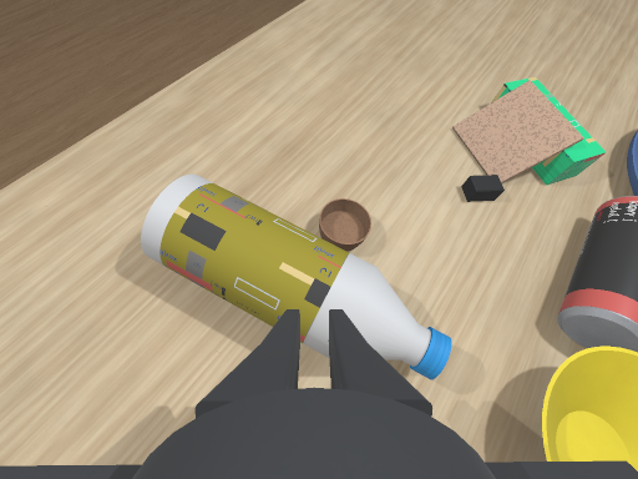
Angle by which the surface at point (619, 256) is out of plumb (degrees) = 53
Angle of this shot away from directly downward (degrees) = 28
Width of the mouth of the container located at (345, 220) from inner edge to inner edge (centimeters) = 4.1
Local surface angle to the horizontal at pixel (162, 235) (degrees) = 44
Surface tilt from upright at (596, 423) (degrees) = 89
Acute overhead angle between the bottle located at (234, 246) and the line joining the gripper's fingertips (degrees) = 28
